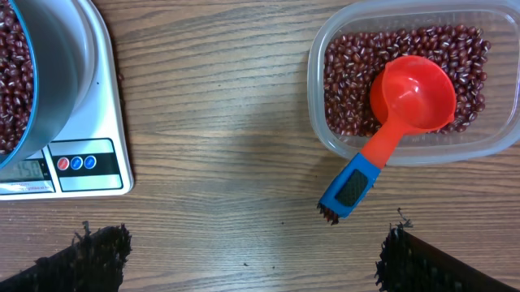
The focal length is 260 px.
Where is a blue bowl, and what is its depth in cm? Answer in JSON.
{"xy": [54, 83], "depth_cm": 18.2}
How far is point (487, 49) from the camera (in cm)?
20.7
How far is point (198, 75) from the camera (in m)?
0.263
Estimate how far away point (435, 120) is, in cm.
20.9
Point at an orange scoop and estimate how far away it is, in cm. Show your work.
Location: (412, 92)
Edges: (378, 75), (417, 134)
Apparent span = √((417 - 378)² + (134 - 75)²) = 71 px
Actual span ≈ 5.5 cm
Depth = focal length · actual span / apparent span = 260 · 5.5 / 71 = 20.1 cm
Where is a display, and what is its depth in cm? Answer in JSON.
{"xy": [26, 173], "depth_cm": 26.8}
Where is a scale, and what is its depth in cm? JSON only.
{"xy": [78, 167], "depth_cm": 26.5}
